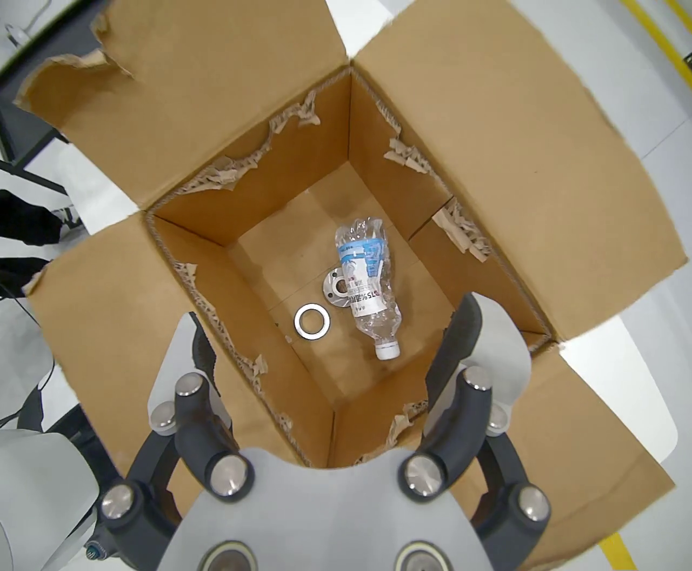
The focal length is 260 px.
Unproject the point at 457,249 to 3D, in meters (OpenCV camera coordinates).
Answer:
(0.117, -0.037, 0.258)

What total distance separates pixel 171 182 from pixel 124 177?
35 mm

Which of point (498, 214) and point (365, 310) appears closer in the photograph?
point (498, 214)

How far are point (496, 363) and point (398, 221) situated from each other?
30.4 centimetres

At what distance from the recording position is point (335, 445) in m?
0.29

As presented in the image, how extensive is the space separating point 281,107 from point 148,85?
0.337 ft

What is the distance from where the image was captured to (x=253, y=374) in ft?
0.77

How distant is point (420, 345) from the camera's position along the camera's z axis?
0.37 meters

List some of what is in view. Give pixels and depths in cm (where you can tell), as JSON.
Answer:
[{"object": "crumpled clear plastic bottle", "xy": [367, 287]}, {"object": "flat metal ring", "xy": [312, 323]}, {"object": "round metal flange", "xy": [334, 287], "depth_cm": 36.7}, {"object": "open cardboard box", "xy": [378, 162]}]

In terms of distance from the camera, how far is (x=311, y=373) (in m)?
0.38

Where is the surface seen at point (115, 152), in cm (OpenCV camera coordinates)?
(-18.0, -10.9, 20.1)

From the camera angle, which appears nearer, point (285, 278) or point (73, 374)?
point (73, 374)

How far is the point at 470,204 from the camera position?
0.691 ft

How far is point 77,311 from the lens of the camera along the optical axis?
0.681 feet

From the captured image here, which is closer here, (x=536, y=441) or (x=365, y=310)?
(x=536, y=441)

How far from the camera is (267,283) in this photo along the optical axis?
1.253 feet

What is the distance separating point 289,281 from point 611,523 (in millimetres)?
379

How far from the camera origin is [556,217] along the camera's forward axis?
199mm
